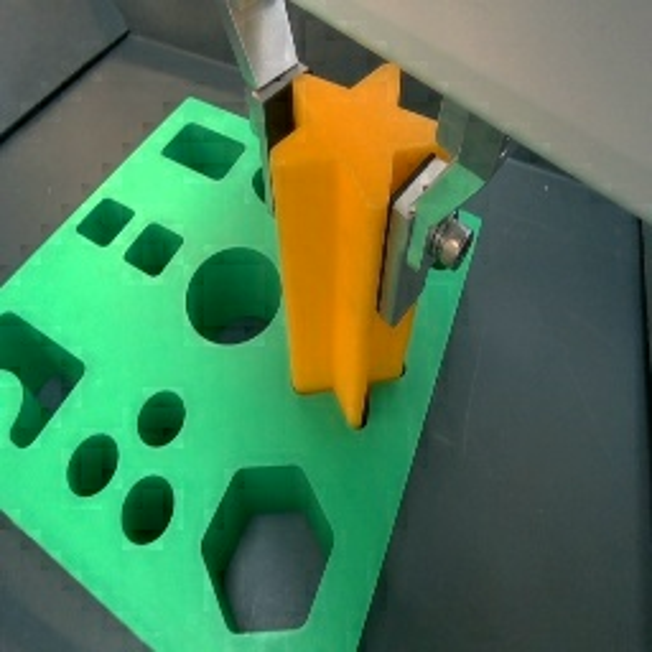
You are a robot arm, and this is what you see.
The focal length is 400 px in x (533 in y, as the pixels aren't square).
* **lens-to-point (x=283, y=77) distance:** 13.0 cm
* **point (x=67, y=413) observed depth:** 18.5 cm
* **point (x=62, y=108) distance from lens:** 38.9 cm
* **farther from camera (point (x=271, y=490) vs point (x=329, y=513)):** Point (x=271, y=490)
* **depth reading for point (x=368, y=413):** 18.6 cm
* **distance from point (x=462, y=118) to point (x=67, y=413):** 19.1 cm
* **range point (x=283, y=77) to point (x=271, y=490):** 13.7 cm
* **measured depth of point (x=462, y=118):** 8.8 cm
